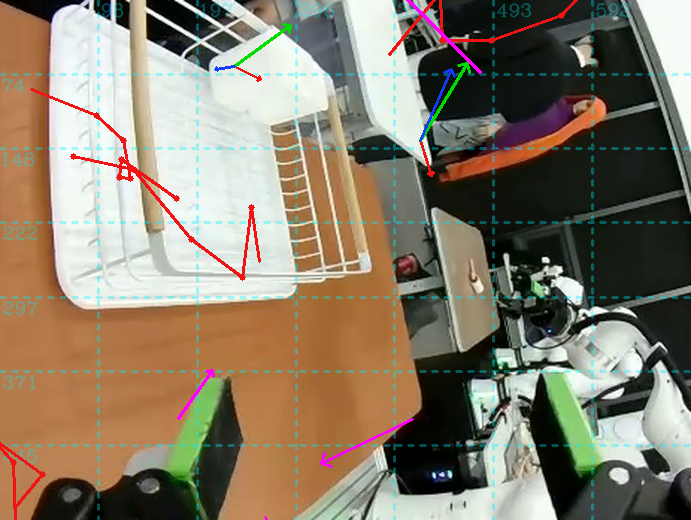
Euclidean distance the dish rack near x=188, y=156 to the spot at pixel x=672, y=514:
63.8 cm
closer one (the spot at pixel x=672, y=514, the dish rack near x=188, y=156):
The spot at pixel x=672, y=514
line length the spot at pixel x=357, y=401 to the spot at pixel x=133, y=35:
71.9 cm
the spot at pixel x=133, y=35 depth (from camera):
38.3 cm
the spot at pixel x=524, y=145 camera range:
300.8 cm
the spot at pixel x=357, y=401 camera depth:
93.1 cm
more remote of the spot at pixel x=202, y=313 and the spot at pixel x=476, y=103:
The spot at pixel x=476, y=103
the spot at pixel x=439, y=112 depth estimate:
253.3 cm
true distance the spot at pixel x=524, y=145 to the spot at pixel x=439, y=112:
76.2 cm
